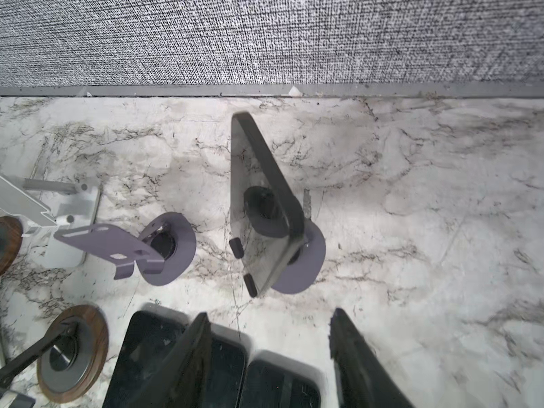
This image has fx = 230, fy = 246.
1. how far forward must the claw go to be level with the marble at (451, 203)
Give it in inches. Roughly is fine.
6 inches.
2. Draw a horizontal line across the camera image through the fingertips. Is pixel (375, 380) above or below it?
Below.
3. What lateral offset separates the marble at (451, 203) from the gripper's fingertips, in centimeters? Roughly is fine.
20 centimeters to the right.
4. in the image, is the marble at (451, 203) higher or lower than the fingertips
Higher.
